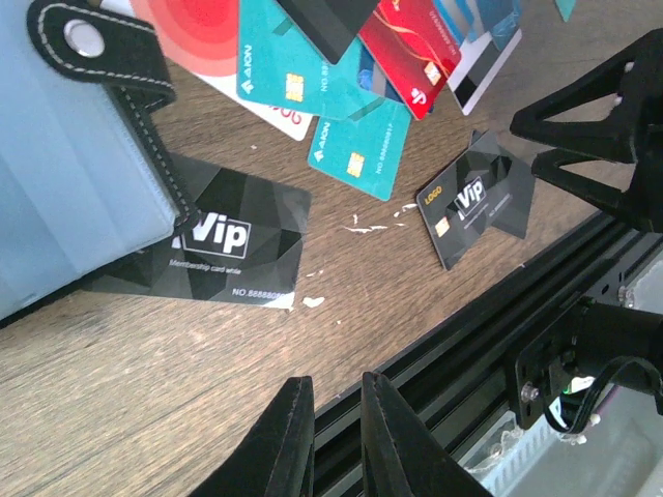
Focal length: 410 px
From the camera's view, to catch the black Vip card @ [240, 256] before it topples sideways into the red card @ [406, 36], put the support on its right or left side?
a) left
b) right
b
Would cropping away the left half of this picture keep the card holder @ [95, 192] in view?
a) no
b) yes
a
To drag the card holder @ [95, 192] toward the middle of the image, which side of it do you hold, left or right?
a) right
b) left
a
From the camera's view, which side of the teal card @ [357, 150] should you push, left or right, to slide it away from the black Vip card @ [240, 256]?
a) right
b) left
b
